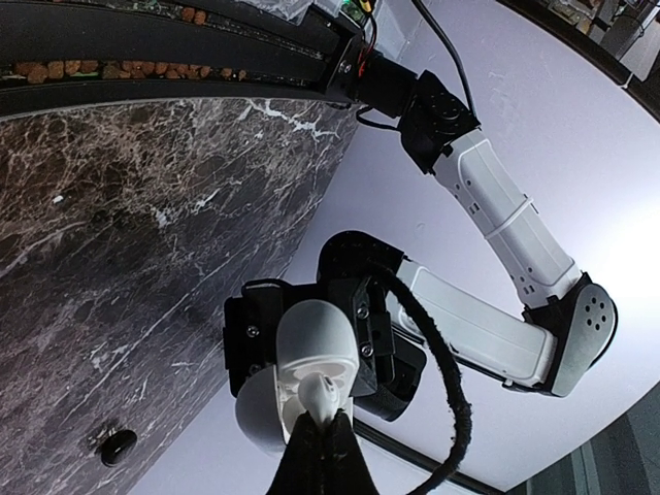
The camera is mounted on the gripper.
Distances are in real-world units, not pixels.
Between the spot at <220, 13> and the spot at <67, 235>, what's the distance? 133 millimetres
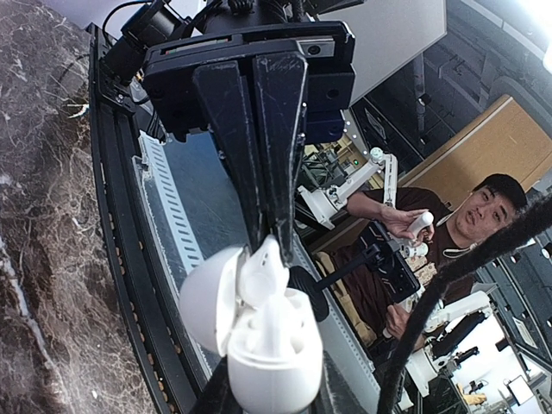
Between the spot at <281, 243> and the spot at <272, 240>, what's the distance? 3 millimetres
